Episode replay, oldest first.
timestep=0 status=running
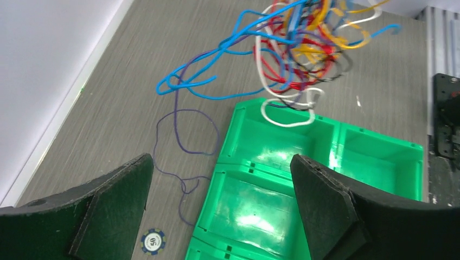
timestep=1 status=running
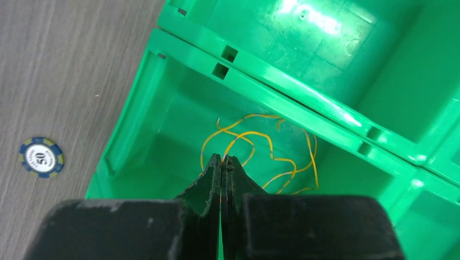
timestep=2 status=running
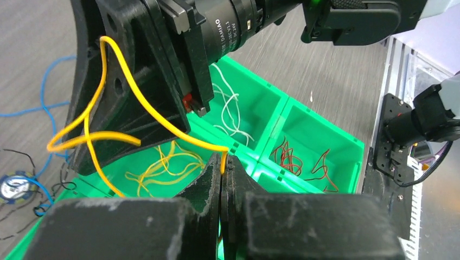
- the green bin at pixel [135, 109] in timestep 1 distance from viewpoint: 16.2 centimeters
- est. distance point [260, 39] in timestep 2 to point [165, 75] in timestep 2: 41.7 centimeters
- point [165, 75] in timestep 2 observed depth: 12.1 centimeters
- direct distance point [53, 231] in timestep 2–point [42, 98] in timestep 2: 38.8 centimeters
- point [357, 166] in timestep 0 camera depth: 44.6 centimeters
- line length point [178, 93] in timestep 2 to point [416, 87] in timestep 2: 66.4 centimeters
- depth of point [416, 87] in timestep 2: 57.8 centimeters
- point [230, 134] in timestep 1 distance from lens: 20.6 centimeters
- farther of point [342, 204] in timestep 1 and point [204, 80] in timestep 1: point [204, 80] in timestep 1
